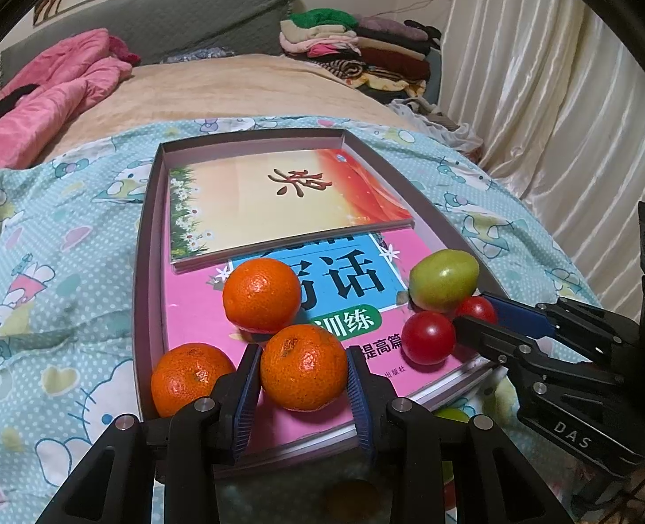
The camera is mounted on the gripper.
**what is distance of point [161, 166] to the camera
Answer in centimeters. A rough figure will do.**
22cm

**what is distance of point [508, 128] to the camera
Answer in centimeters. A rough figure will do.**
103cm

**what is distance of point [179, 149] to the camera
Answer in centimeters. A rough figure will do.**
25cm

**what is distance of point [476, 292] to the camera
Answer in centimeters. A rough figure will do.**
18cm

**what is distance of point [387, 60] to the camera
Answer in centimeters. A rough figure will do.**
128cm

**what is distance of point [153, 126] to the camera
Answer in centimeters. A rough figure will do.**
29cm

